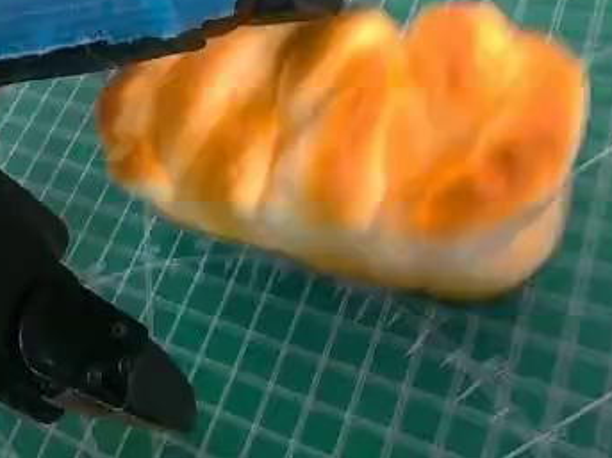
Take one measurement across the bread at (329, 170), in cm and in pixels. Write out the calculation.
Actual size ~ 5.1 cm
Opposite edges: (310, 264), (364, 10)
Size in the image = sqrt((364 - 310)**2 + (264 - 10)**2) = 260 px
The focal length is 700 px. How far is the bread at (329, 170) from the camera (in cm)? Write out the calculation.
Depth = focal length * actual size / size in the image = 700 * 5.1 / 260 = 13.7 cm
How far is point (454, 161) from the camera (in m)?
0.122
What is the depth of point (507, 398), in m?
0.142
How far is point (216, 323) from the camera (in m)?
0.171
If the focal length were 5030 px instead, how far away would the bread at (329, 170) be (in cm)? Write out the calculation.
Depth = focal length * actual size / size in the image = 5030 * 5.1 / 260 = 98.7 cm
